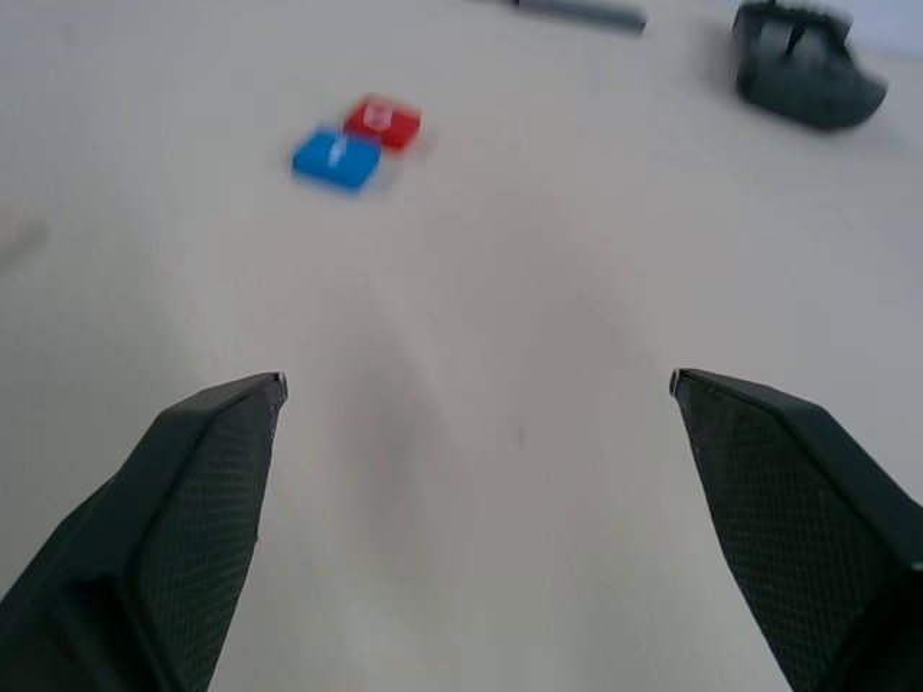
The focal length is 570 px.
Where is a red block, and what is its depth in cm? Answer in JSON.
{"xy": [382, 118], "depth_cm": 28.3}
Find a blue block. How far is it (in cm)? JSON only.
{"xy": [335, 157], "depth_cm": 25.7}
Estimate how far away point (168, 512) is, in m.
0.060
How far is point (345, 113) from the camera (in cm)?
29.8
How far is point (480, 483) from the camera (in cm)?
17.1
